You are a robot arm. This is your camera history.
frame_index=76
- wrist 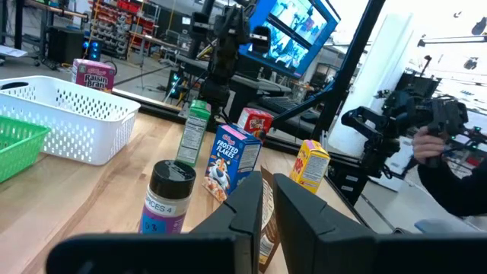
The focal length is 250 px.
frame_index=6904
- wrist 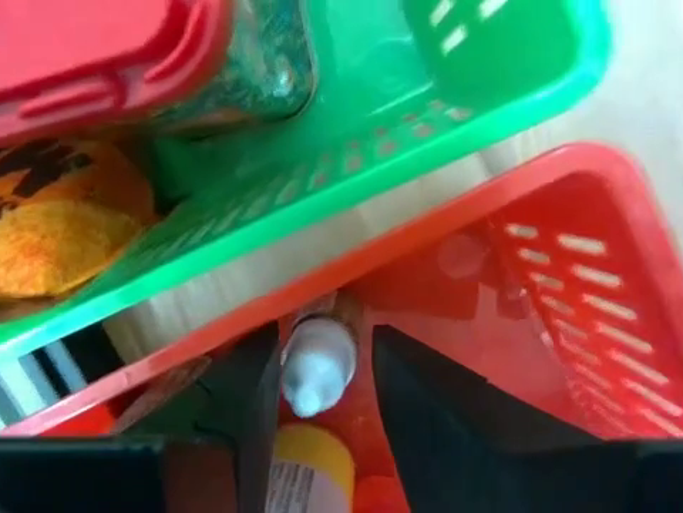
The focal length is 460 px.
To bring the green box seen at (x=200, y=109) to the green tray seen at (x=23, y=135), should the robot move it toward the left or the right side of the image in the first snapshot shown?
left

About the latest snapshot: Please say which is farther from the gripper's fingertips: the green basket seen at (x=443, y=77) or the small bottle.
green basket

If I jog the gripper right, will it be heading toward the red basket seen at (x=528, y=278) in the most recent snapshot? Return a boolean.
True

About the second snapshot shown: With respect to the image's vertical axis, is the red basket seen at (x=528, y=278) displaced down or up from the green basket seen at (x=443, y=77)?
down

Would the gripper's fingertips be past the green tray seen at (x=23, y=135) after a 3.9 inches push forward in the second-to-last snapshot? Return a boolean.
False

